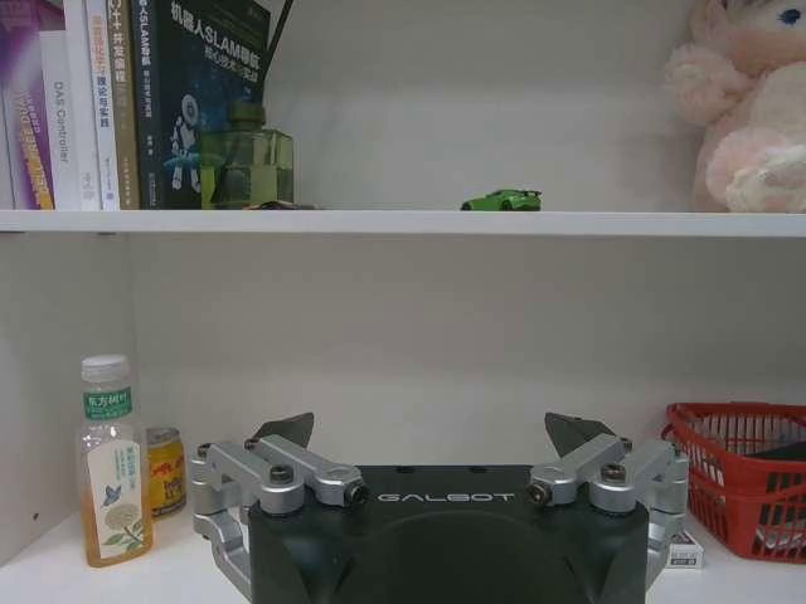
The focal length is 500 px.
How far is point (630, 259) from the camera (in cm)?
63.2
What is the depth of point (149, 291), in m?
0.68
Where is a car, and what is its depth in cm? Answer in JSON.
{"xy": [500, 201], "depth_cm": 46.2}
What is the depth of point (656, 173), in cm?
61.4
